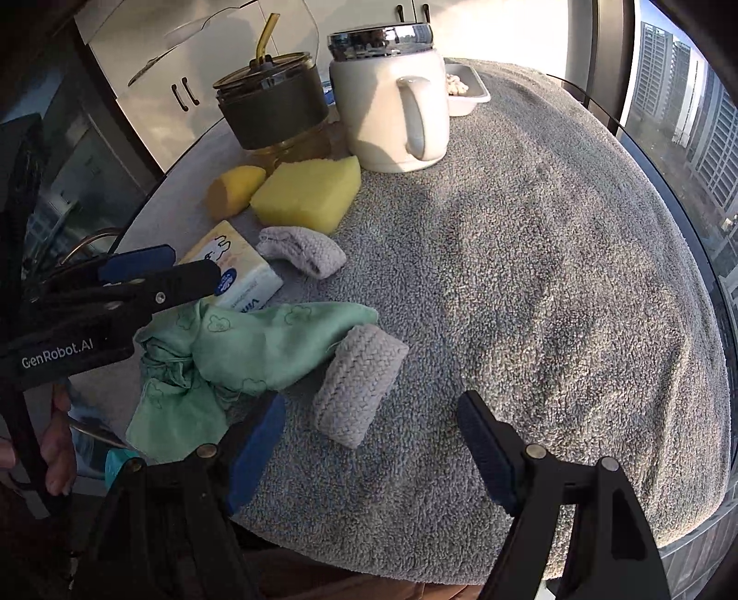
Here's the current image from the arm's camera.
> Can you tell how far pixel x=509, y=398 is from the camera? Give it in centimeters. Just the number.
12
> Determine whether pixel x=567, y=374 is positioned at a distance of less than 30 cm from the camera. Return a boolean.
True
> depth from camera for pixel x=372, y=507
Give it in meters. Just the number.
0.10
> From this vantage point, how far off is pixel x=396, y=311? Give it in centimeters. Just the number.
15
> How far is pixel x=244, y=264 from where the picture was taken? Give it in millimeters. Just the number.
147
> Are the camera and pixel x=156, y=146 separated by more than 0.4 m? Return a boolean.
True
